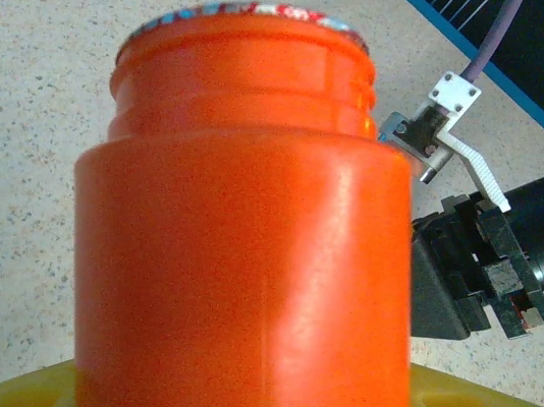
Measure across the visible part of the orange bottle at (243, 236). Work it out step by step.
Physical span ≈ 5.0 cm
Edge pixels: (75, 235), (410, 238)
Apparent span = √((410 - 75)² + (238 - 235)²) = 335 px
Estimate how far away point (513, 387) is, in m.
0.295
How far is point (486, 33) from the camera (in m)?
0.549
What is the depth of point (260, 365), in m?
0.048
